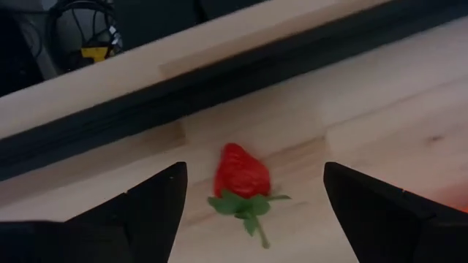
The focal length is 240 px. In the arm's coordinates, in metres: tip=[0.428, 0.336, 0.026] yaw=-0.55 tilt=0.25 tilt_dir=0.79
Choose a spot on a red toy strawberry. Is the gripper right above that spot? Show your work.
Red toy strawberry: at (241, 174)
Spot straight below the gripper: (255, 171)
Offset right in the image ≈ -0.007 m
Offset up in the image ≈ -0.002 m
Image right, in the arm's axes = (cos(yaw), sin(yaw)) = (cos(-0.55), sin(-0.55)) = (0.853, -0.523)
Image up, in the arm's axes = (-sin(yaw), cos(yaw)) = (0.523, 0.853)
Move = offset right × image right + offset up × image up = -0.007 × (0.853, -0.523) + (-0.002) × (0.523, 0.853) = (-0.007, 0.002) m
Target = tip + move = (0.428, 0.336) + (-0.007, 0.002) = (0.421, 0.338) m
Length of the move = √((-0.007)² + 0.002²) = 0.007 m
Lined up (within 0.02 m)? 0.007 < 0.02, so yes
